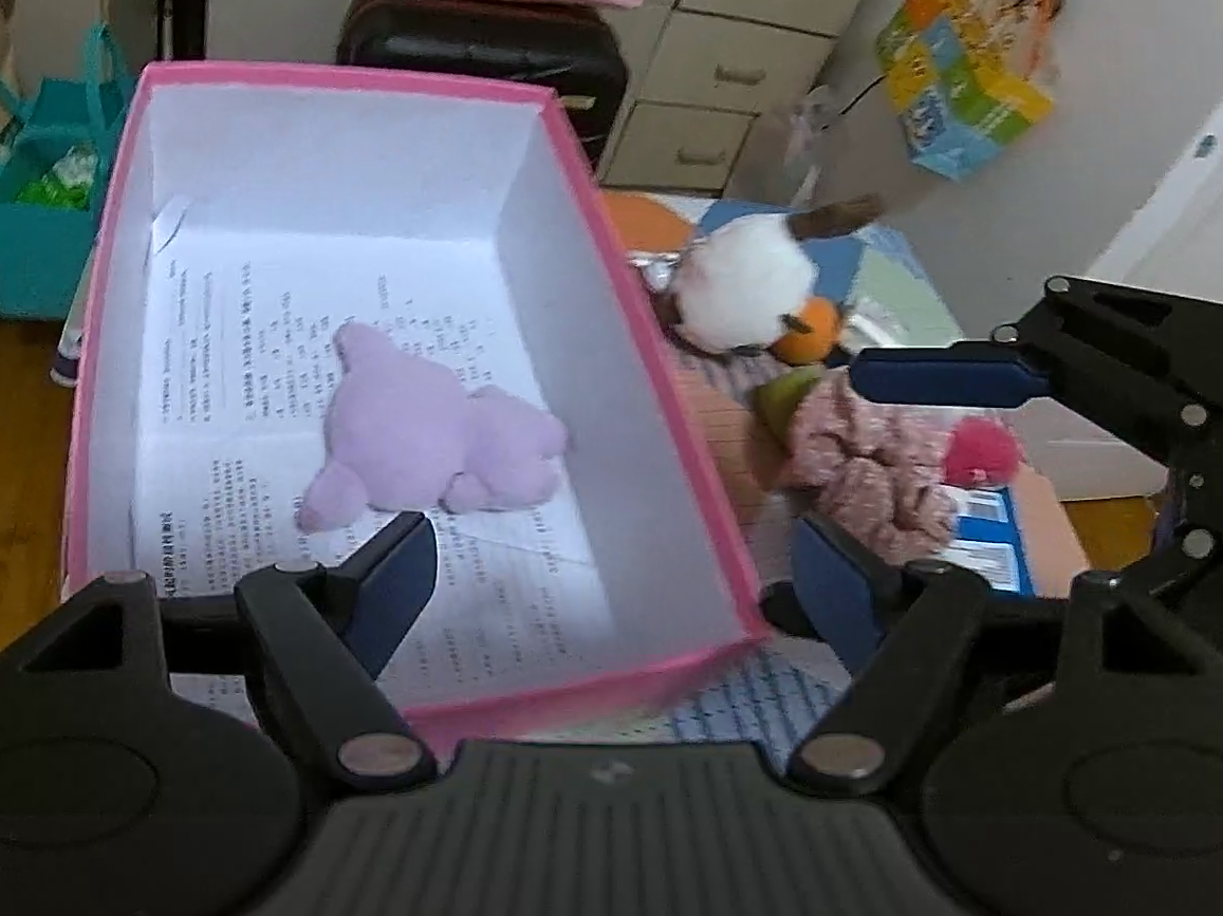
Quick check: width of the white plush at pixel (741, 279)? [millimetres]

It measures about 81 mm.

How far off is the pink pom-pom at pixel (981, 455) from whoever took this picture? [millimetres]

I'd estimate 420 mm.

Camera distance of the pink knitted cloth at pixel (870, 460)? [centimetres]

I'd estimate 37.9 cm.

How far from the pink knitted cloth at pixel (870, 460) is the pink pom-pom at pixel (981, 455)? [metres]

My estimate is 0.095 m.

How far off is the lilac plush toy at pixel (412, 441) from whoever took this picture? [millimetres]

Looks like 315 mm.

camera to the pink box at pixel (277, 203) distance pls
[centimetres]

Somewhere near 38.3 cm.

